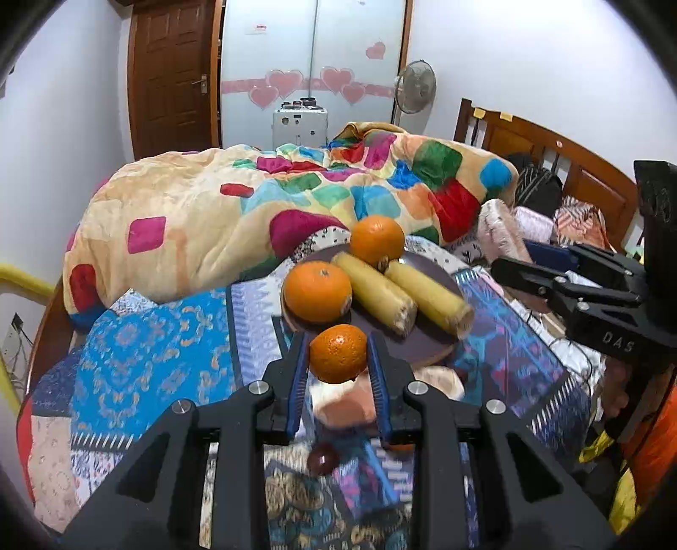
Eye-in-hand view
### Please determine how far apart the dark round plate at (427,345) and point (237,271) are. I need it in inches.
13.2 in

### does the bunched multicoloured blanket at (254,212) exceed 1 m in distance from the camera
nope

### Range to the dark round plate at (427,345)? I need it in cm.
22.5 cm

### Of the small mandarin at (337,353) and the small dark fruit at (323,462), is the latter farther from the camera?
yep

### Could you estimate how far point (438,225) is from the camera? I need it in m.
0.592 m

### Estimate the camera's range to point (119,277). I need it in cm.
38.8 cm

